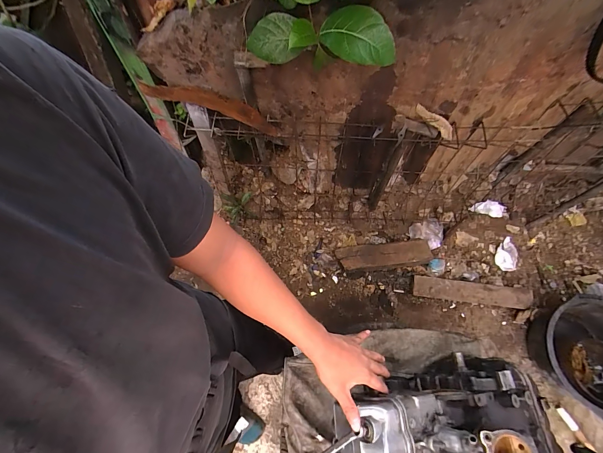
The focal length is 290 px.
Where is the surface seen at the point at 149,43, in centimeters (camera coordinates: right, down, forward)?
(-39.6, -47.6, 74.4)

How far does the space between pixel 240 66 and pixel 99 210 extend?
27.42 inches

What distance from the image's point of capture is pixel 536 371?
1185 mm

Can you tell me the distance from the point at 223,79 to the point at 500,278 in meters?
1.479

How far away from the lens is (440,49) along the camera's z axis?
0.719 metres

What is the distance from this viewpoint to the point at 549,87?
815mm

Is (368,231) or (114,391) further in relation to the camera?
(368,231)

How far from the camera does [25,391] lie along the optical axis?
0.489 feet

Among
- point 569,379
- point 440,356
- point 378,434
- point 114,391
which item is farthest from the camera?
point 569,379

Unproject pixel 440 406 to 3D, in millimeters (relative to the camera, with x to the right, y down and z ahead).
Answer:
(235, 305, 483)

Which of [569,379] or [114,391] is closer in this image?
[114,391]

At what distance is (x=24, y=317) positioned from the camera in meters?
0.146

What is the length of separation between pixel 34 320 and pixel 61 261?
0.106 feet

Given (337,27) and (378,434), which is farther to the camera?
(337,27)

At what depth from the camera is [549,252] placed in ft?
4.725

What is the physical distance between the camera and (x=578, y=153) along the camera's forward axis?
3.747ft

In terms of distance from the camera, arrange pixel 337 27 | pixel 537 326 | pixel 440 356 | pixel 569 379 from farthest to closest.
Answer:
pixel 537 326 → pixel 569 379 → pixel 440 356 → pixel 337 27

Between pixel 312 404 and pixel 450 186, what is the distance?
1094 millimetres

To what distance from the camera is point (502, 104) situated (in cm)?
86.3

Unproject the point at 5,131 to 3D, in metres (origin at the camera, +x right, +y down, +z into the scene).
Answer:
(-0.158, -0.051, 0.152)

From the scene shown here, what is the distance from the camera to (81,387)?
0.577 ft

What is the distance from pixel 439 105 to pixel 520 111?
273 millimetres

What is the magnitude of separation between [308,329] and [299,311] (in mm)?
30
